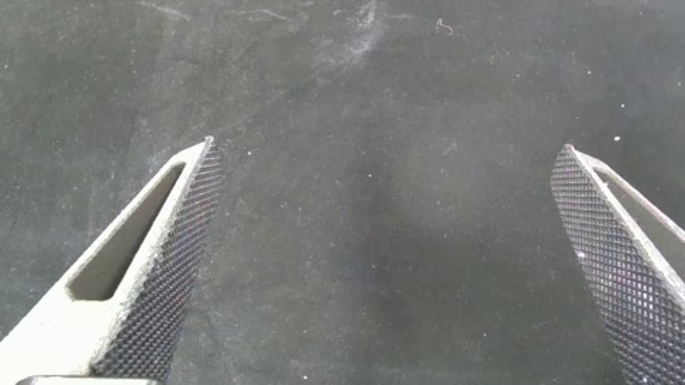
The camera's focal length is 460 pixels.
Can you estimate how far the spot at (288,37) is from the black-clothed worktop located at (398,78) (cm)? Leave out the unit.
6.2

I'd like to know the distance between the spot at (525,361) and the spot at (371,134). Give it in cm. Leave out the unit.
11.6

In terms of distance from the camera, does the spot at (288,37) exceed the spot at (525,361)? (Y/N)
Y

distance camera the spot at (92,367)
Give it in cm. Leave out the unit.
7.1

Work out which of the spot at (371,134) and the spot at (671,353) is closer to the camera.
spot at (671,353)

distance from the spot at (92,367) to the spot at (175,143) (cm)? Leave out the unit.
15.8

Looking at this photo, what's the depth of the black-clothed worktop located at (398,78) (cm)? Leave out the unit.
22.5

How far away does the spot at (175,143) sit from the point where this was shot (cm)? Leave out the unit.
21.5

